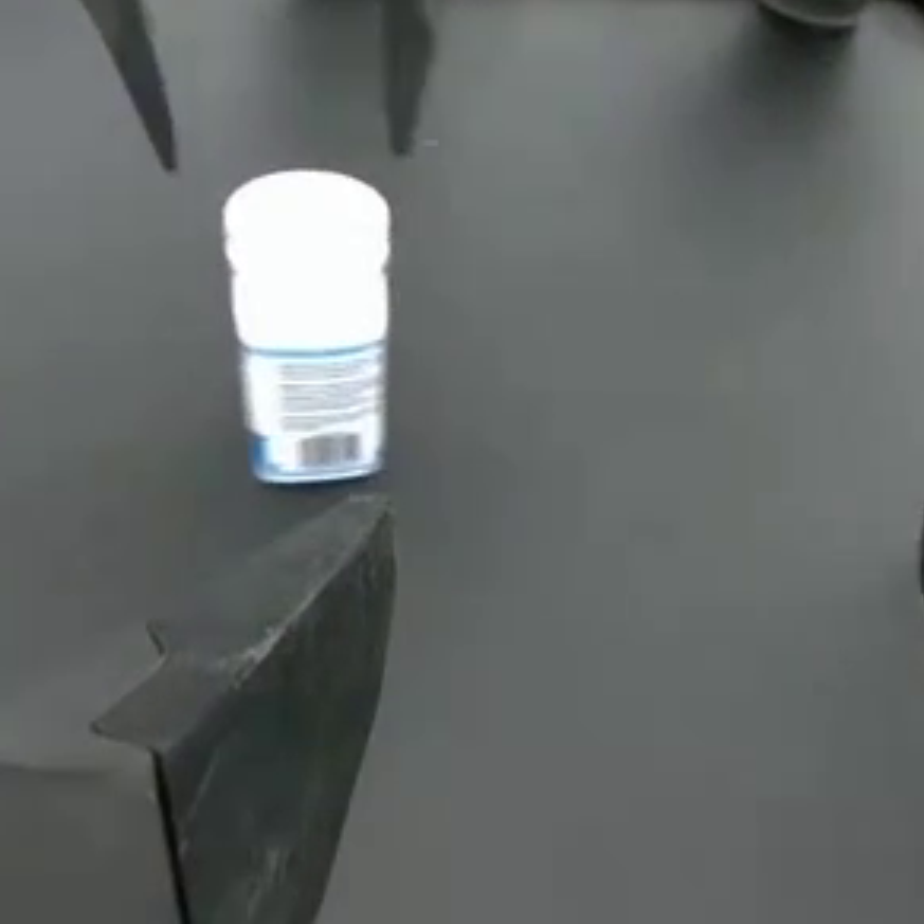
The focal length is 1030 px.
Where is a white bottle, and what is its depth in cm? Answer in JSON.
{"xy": [309, 220], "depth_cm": 26.9}
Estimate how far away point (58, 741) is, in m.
0.058
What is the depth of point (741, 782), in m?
0.261
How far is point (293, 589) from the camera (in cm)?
8.0
